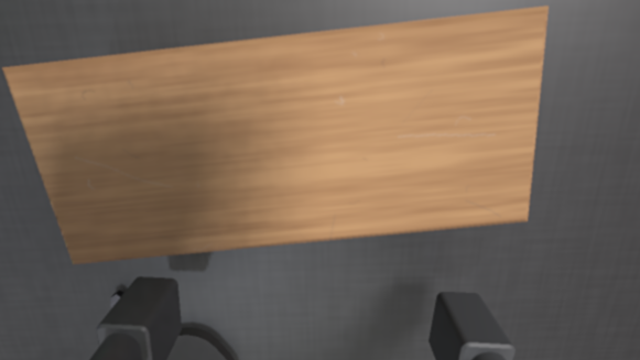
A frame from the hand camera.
### camera to the block located at 289,135 longer than camera to the point at 625,204? Return a boolean.
False

### How far do you reckon the key located at 195,358 is from the block located at 289,135?
Approximately 9 centimetres.

### What is the distance between the point at 625,204 and the point at 340,355, measured point to point?
Approximately 9 centimetres.

### Report the point-to-point distance between the point at 289,336 and the point at 10,167.
Approximately 9 centimetres.

### Between the point at 380,257 and the point at 64,320, how far is it?
Approximately 10 centimetres.

### The point at 380,257 is how far from the camera?
Approximately 11 centimetres.

### what depth is the key located at 195,358 at
Approximately 11 centimetres.

